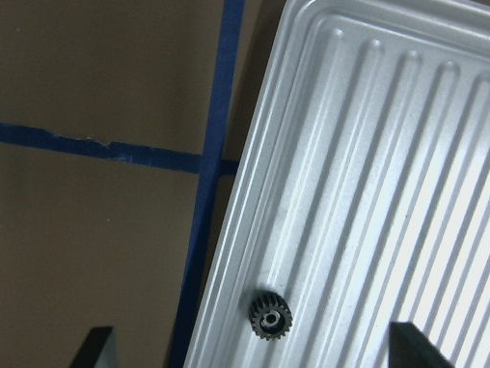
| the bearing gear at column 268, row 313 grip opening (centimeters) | 2.0 |
